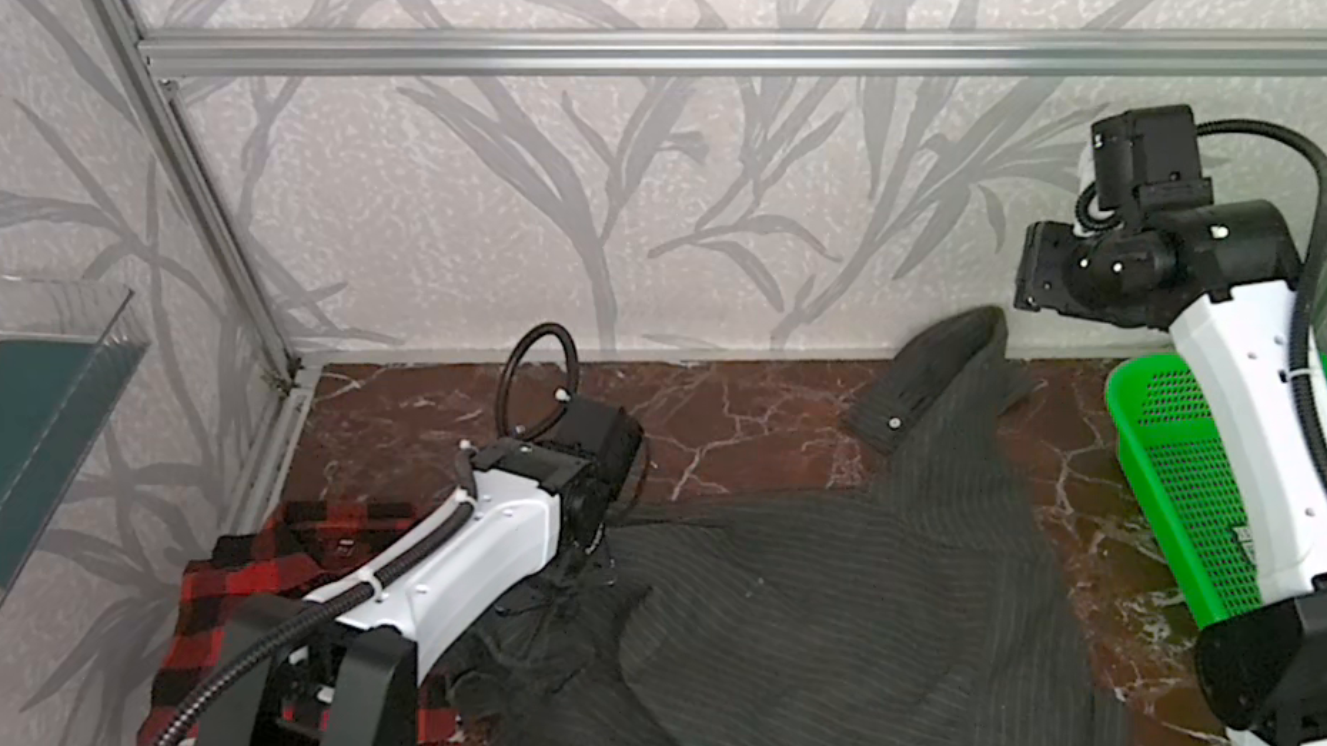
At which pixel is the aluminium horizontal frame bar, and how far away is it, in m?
(171, 62), 0.967 m
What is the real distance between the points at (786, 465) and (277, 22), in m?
0.66
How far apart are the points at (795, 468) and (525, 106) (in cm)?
46.5
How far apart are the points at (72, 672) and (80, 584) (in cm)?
7.7
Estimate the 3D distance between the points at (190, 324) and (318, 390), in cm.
16.1
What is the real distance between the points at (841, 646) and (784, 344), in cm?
43.6
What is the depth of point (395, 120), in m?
1.05
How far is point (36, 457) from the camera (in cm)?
67.1
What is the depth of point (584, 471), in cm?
70.4
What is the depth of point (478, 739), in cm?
94.5
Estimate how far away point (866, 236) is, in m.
1.17
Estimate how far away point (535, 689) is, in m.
0.95
